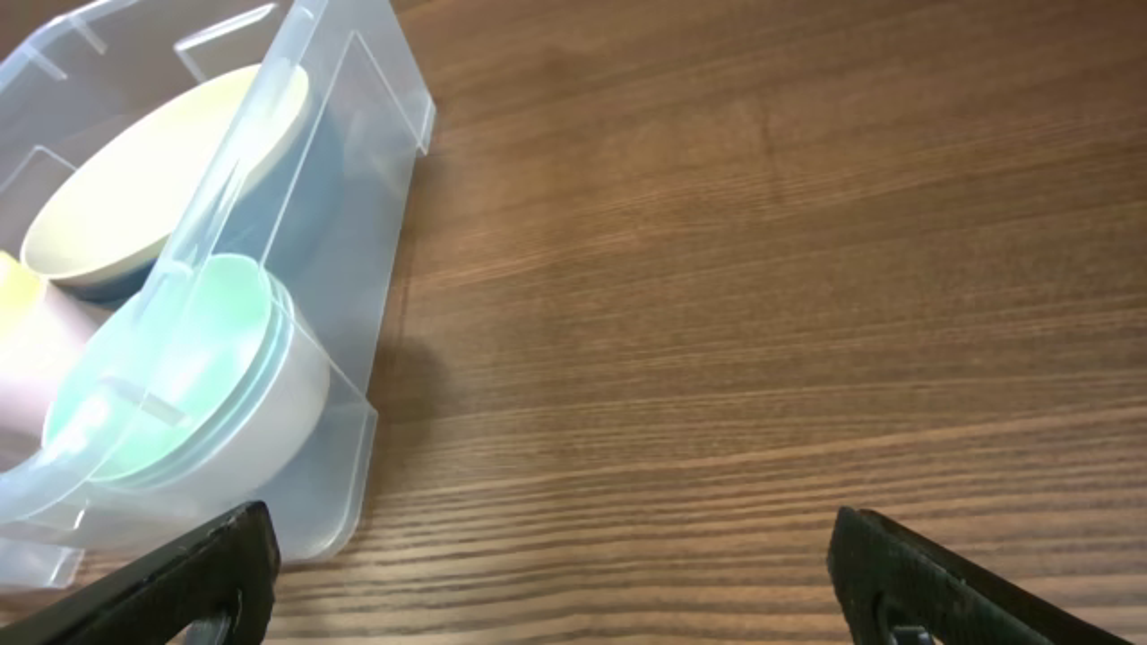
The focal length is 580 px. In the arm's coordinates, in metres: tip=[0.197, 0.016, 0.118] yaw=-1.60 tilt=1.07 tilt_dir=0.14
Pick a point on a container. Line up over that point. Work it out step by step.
Container: at (305, 215)
Where the gripper would land: (679, 638)
Error right in the picture ≈ -0.139 m
Error up in the picture ≈ 0.159 m
Picture right, in the arm's axes = (cos(yaw), sin(yaw)) = (cos(-1.60), sin(-1.60)) = (-0.029, -1.000)
Picture up, in the arm's axes = (-sin(yaw), cos(yaw)) = (1.000, -0.029)
Move = error right × picture right + error up × picture up = -0.139 × (-0.029, -1.000) + 0.159 × (1.000, -0.029) = (0.163, 0.134) m
Goal = tip + move = (0.197, 0.016) + (0.163, 0.134) = (0.360, 0.150) m
Distance to move = √(0.163² + 0.134²) = 0.211 m
Lined up before moving (within 0.02 m)? 0.211 ≥ 0.02, so no
